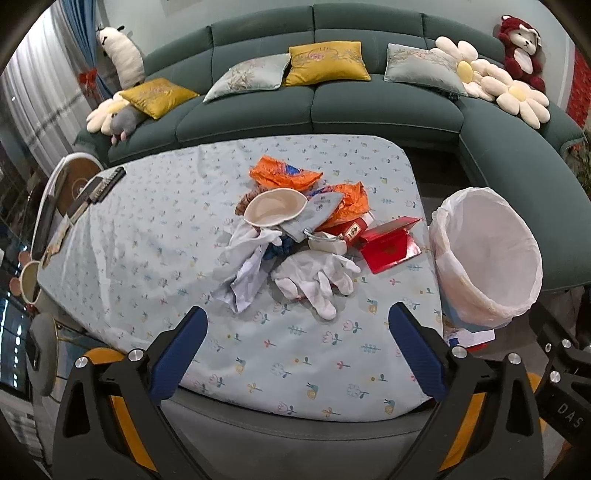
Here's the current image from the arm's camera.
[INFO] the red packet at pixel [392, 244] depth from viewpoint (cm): 33.5
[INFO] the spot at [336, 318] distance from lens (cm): 28.4
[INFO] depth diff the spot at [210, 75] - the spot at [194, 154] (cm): 60.7
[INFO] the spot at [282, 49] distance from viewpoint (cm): 104.8
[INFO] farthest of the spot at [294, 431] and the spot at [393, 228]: spot at [393, 228]
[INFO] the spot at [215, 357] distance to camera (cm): 26.7
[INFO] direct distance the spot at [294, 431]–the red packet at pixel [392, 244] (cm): 30.1
